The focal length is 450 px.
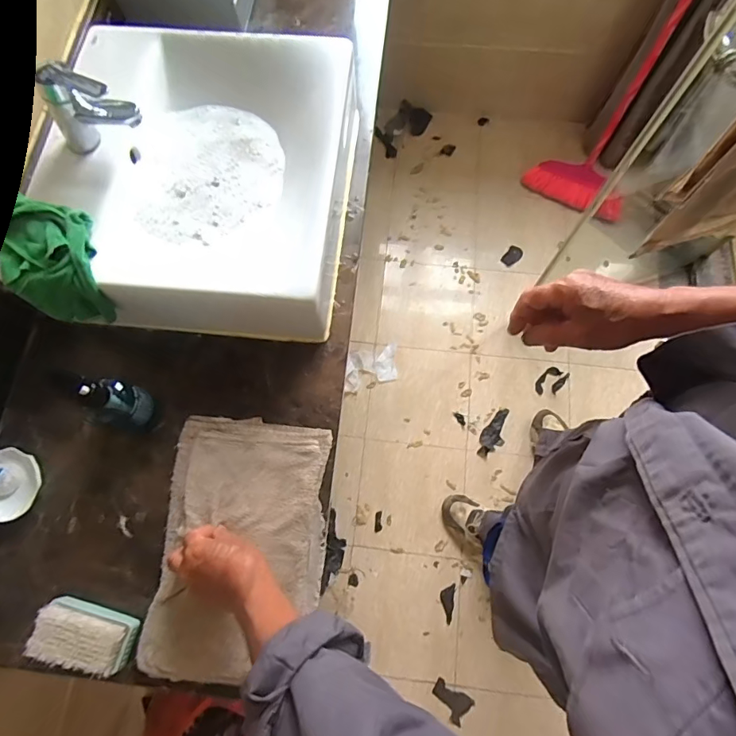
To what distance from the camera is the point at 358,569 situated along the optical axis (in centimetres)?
130.1

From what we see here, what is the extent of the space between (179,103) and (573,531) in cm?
85.8

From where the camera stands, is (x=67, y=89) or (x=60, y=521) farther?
(x=60, y=521)

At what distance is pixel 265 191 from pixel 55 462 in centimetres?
53.3

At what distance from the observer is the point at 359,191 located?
2.625ft

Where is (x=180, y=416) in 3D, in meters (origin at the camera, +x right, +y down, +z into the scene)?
(-0.290, 0.076, 0.699)

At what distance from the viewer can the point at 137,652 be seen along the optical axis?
0.61 m

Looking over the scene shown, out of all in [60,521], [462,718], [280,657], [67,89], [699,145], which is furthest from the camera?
[462,718]

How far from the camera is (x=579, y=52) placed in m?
1.44

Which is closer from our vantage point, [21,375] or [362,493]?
[21,375]

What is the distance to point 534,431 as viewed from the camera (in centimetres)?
135.5

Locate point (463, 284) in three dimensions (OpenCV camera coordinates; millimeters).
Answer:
(316, -274, 1490)

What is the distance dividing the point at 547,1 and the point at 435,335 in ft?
3.30

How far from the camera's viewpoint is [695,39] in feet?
4.18

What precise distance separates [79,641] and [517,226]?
1.54m

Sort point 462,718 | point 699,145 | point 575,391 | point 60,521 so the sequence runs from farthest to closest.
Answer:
point 575,391 > point 462,718 > point 699,145 > point 60,521

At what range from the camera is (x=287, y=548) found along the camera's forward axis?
625 mm

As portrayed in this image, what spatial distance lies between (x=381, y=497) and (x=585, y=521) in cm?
108.2

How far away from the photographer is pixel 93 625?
0.59 meters

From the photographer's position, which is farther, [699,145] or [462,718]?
[462,718]

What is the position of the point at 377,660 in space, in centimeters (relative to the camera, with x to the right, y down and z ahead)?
(2.5, 81.3, 125.5)

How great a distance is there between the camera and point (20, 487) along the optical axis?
26.44 inches

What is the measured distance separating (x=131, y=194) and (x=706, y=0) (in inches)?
58.37
